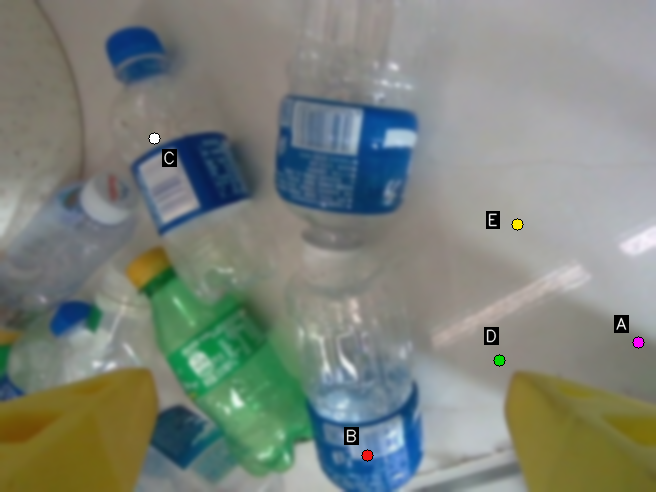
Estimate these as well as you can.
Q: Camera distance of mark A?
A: 20 cm
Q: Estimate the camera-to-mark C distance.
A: 21 cm
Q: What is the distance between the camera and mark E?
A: 21 cm
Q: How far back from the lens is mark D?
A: 23 cm
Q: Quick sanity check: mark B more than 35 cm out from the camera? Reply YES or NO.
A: NO
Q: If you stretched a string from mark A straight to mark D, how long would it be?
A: 7 cm
